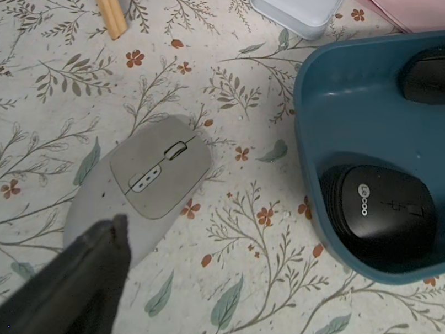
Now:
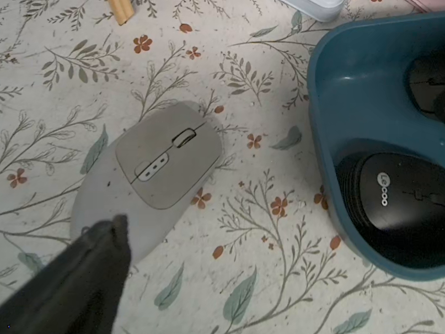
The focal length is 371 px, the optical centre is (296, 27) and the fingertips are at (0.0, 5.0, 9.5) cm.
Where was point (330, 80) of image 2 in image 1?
[315, 96]
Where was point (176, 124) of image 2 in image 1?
[167, 137]
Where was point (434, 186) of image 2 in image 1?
[410, 197]
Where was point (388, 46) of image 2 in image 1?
[371, 64]
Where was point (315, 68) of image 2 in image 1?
[302, 84]
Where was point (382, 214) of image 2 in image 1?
[362, 223]
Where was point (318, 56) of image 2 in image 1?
[305, 72]
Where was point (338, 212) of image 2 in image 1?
[321, 221]
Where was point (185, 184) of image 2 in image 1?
[175, 195]
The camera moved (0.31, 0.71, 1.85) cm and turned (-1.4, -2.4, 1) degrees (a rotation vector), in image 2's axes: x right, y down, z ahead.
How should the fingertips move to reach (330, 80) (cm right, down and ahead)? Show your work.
In image 1: (315, 96)
Lens distortion: small
Without the rotation = (315, 96) rotated by (1.4, 2.4, -1) degrees = (332, 86)
Shift in y = 86 − 80 = 6 px, too small to triangulate
Depth ≈ 32.8 cm
Right of the camera ≈ 3.0 cm
Down from the camera ≈ 4.4 cm
Offset = (right, down, depth) − fingertips = (3.0, 4.4, 32.8) − (0.0, 5.0, 9.5) = (3.0, -0.6, 23.3) cm
Would closing now pinch that exact spot? no
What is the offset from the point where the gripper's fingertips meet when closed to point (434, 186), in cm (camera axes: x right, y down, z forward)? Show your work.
In image 1: (410, 197)
Lens distortion: small
Without the rotation = (410, 197) rotated by (1.4, 2.4, -1) degrees = (429, 186)
Shift in x = 429 − 434 = -5 px, too small to triangulate
Depth ≈ 27.2 cm
Right of the camera ≈ 10.1 cm
Down from the camera ≈ 10.9 cm
Offset = (right, down, depth) − fingertips = (10.1, 10.9, 27.2) − (0.0, 5.0, 9.5) = (10.1, 5.9, 17.7) cm
Would closing now pinch that exact spot? no
